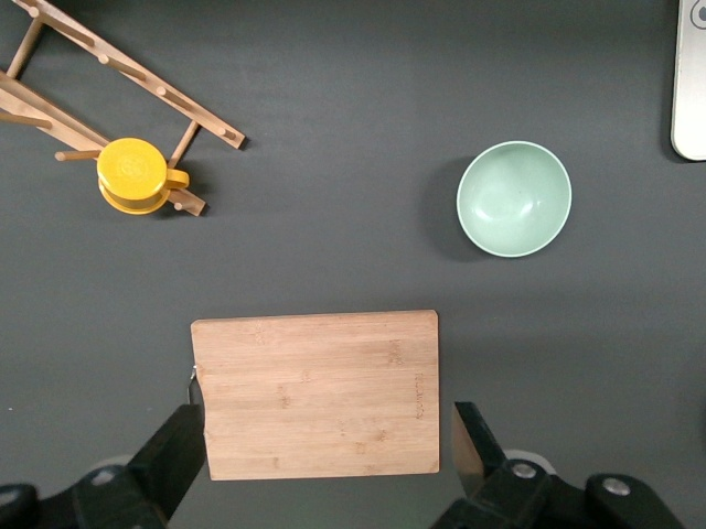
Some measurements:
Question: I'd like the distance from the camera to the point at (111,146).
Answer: about 43.8 centimetres

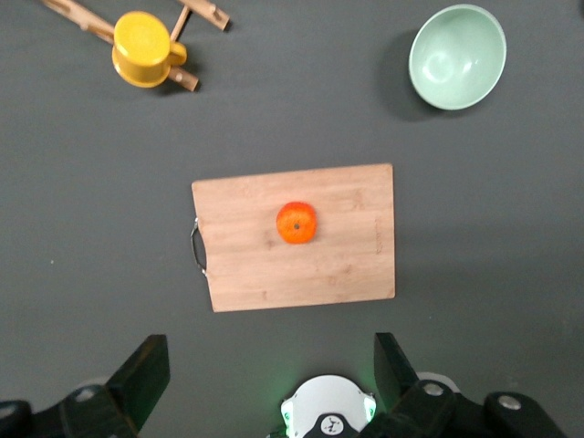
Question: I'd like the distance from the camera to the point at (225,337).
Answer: about 66.9 centimetres

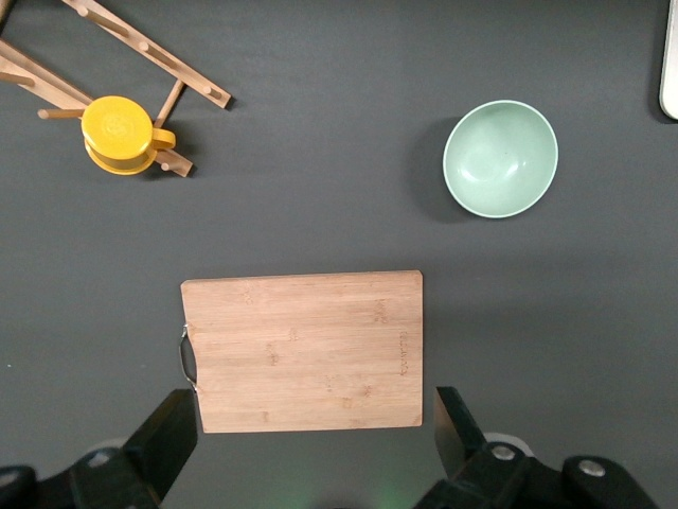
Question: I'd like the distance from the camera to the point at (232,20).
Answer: about 49.5 centimetres

